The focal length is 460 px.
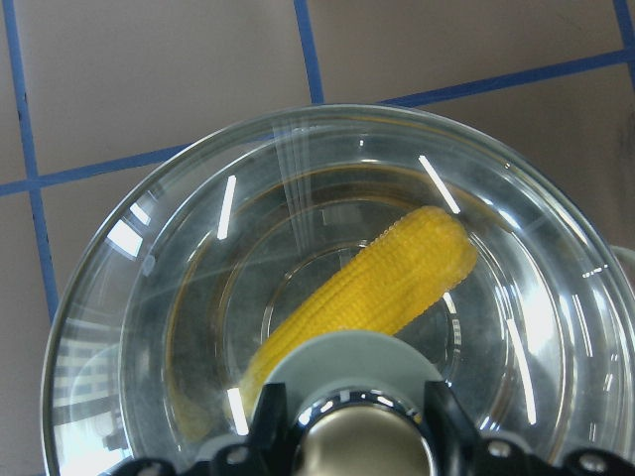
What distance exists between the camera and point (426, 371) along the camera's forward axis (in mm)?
154

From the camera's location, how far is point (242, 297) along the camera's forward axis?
29.0 centimetres

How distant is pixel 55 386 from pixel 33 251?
22.1cm

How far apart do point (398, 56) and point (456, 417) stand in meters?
0.30

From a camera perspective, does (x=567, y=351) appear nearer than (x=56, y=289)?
Yes

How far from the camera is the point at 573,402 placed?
225mm

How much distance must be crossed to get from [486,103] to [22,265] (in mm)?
391

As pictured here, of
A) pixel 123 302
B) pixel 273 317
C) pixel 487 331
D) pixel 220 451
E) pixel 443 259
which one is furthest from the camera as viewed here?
pixel 273 317

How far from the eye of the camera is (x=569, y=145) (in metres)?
0.34

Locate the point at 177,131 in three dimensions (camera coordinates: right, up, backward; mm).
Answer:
(-117, 83, -368)

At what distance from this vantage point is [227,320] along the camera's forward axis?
285mm

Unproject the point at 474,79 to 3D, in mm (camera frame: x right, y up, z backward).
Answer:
(116, 119, -352)

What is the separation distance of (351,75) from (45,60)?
25.6 cm

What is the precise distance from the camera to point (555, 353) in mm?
234

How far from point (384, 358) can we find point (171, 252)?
12.8 cm

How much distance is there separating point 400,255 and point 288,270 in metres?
0.08

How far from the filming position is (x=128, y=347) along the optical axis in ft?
0.74

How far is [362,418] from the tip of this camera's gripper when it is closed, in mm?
30

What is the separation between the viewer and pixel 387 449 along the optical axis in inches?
4.99

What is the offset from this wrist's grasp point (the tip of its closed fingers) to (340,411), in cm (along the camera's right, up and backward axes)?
(-0.6, 0.9, 2.8)

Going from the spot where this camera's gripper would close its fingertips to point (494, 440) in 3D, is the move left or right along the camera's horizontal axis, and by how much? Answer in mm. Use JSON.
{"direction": "right", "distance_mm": 31}

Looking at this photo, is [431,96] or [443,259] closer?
[443,259]

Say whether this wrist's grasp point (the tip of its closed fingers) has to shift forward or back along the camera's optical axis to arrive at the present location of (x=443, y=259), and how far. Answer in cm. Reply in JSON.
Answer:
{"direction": "forward", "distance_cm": 9.6}

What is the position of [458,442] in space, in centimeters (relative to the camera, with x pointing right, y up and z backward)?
(3.5, -5.4, -11.9)

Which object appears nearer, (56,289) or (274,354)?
(274,354)

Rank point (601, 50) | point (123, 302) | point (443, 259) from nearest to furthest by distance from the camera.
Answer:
point (123, 302) → point (443, 259) → point (601, 50)

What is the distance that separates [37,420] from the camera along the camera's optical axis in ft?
1.19
